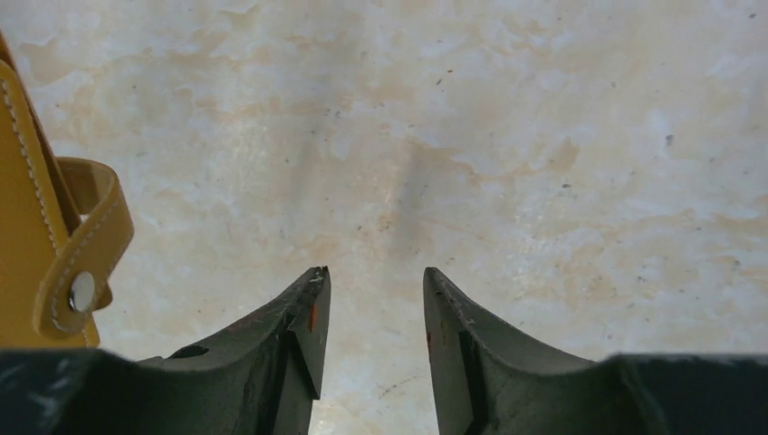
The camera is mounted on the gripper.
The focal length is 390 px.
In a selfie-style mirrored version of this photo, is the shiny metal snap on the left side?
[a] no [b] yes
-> a
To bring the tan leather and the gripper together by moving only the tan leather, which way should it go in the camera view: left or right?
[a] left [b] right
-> b
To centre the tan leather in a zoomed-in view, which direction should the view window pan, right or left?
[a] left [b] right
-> a
